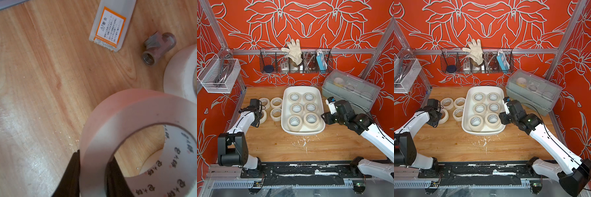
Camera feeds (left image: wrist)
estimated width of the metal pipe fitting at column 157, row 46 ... 3.3 centimetres
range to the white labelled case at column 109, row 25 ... 15.3 centimetres
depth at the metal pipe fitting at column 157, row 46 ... 16.3 centimetres
